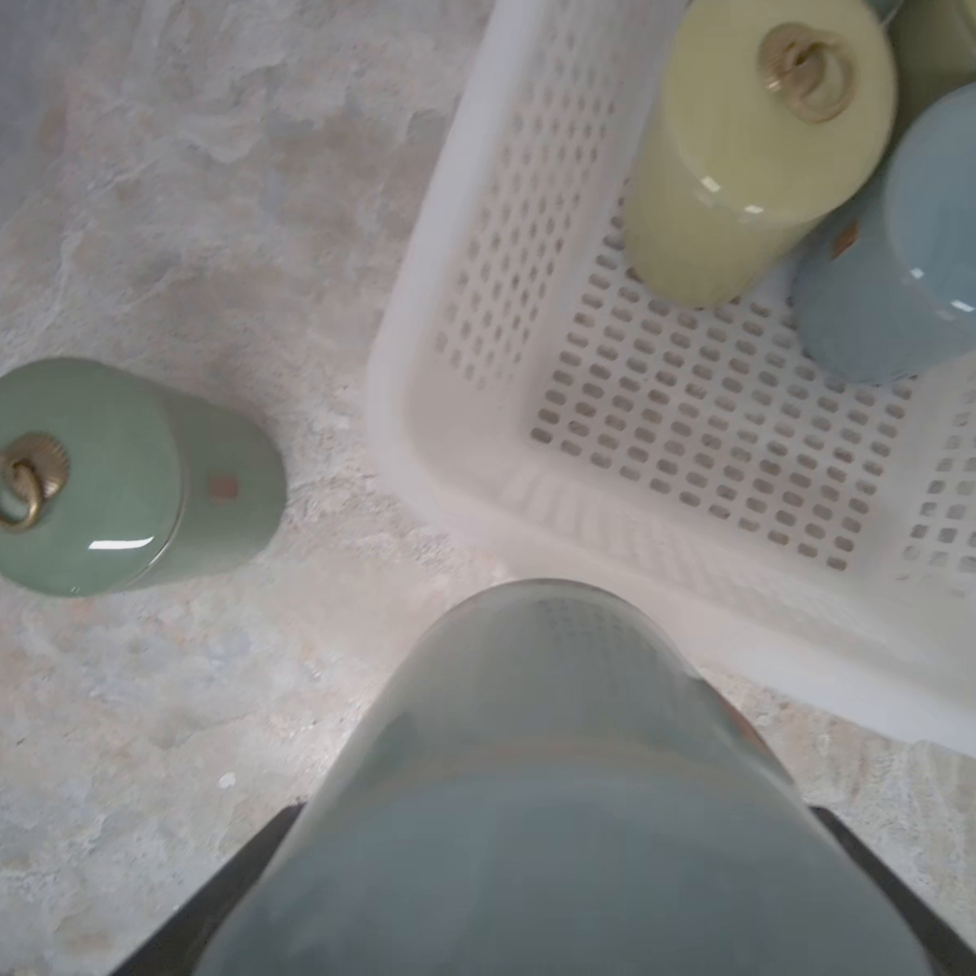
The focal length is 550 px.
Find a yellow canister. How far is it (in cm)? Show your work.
Pixel: (772, 116)
Edge pixels: (651, 117), (864, 181)
Apparent size = sqrt((864 - 651)^2 + (181 - 117)^2) = 222 px
True size ≈ 7.5 cm
Depth = focal length * true size / apparent size = 550 * 7.5 / 222 = 18.6 cm
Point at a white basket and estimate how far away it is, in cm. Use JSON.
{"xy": [924, 551], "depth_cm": 25.6}
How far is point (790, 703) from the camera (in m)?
0.283
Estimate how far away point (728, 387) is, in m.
0.279
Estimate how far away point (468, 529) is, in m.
0.177
